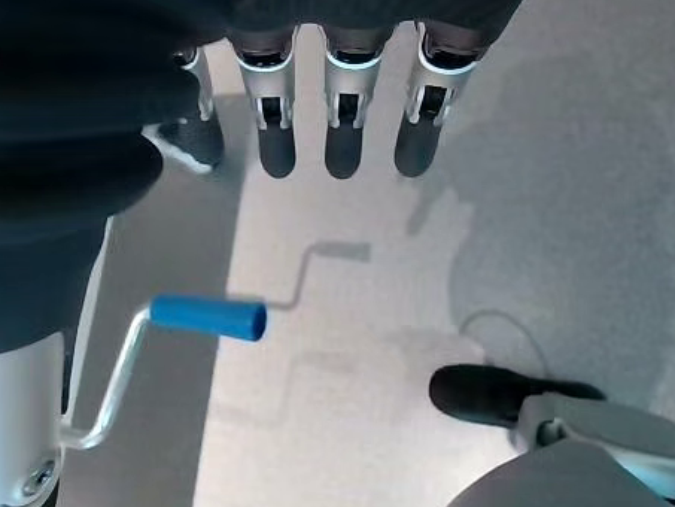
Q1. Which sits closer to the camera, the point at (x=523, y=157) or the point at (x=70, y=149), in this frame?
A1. the point at (x=70, y=149)

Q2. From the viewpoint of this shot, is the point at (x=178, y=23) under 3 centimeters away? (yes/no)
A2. no

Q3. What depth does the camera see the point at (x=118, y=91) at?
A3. 6.2 centimeters

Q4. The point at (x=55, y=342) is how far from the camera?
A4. 9.5 centimeters

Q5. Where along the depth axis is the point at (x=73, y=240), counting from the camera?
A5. 8.1 centimeters

